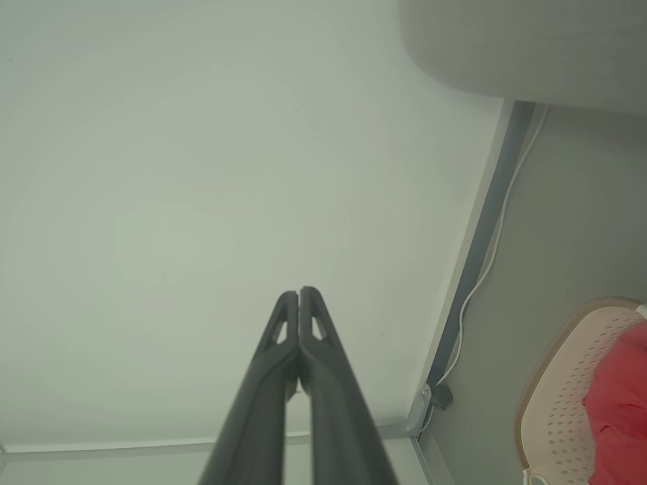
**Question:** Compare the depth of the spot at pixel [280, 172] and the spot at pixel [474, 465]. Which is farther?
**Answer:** The spot at pixel [474, 465]

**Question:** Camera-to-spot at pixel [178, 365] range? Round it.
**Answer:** 80 cm

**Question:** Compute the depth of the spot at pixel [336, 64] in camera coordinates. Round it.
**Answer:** 60 cm

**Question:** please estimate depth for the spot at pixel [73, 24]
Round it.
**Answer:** 50 cm

